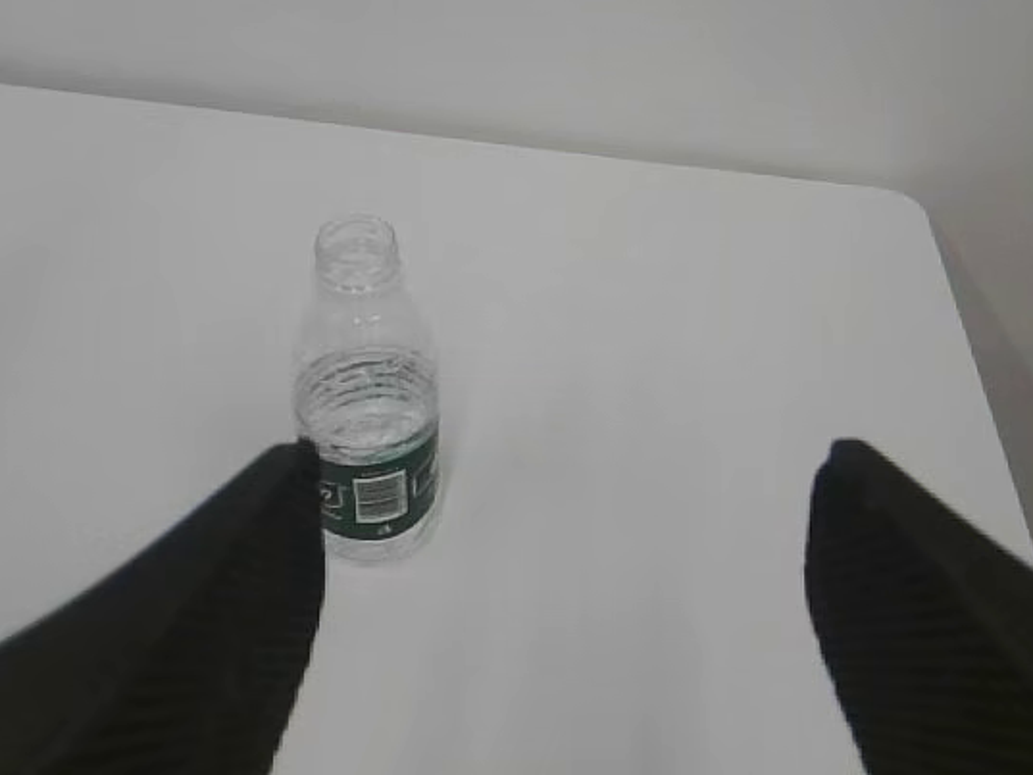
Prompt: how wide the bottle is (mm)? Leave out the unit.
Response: 58

